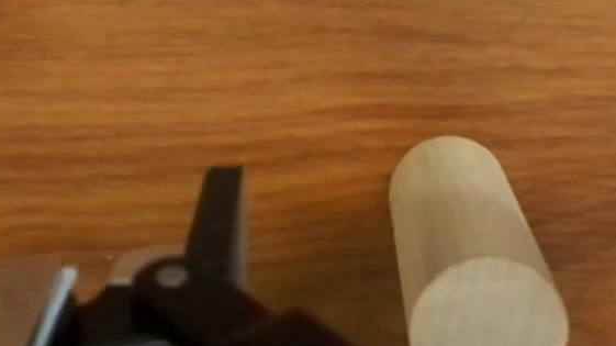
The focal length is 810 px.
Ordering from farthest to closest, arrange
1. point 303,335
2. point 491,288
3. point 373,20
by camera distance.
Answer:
point 373,20 → point 491,288 → point 303,335

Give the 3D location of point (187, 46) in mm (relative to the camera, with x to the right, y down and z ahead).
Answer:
(-32, -33, 212)

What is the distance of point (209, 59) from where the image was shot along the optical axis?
0.697 ft

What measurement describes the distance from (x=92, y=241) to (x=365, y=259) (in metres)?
0.076

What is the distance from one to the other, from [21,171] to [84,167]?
0.056 ft

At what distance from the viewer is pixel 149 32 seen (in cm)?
21.1

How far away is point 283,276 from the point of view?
22.9cm

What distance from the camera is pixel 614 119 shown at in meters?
0.215

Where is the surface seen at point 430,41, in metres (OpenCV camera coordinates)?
(0.033, -0.035, 0.210)

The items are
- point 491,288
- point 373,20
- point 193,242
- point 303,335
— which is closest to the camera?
point 303,335

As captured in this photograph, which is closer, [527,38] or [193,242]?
[193,242]

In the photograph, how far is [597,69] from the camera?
0.693 ft

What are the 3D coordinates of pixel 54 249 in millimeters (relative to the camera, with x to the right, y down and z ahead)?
(-70, 21, 228)

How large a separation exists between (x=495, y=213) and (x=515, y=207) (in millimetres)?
13

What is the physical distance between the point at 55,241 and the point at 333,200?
7.8 cm

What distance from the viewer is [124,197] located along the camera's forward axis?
223 millimetres

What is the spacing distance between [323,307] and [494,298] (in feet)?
0.257

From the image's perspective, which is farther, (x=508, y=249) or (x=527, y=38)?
(x=527, y=38)

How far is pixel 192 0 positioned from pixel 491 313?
0.358ft

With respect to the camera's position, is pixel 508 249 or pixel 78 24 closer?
pixel 508 249

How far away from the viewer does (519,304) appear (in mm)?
161

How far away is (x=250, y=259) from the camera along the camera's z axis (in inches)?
8.96

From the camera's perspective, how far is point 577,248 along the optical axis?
0.225 metres
